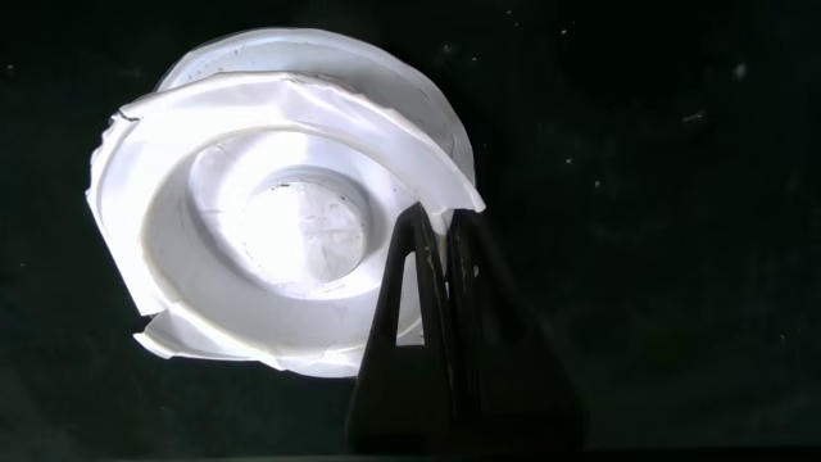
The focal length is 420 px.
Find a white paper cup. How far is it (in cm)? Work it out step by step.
Pixel: (277, 262)
Opposite edges: (153, 351), (382, 51)
Apparent size = sqrt((382 - 153)^2 + (351 - 51)^2) = 377 px
Physical size ≈ 11.9 cm
Depth = focal length * physical size / apparent size = 420 * 11.9 / 377 = 13.3 cm
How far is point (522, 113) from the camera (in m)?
0.128
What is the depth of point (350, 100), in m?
0.097
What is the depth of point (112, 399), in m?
0.233
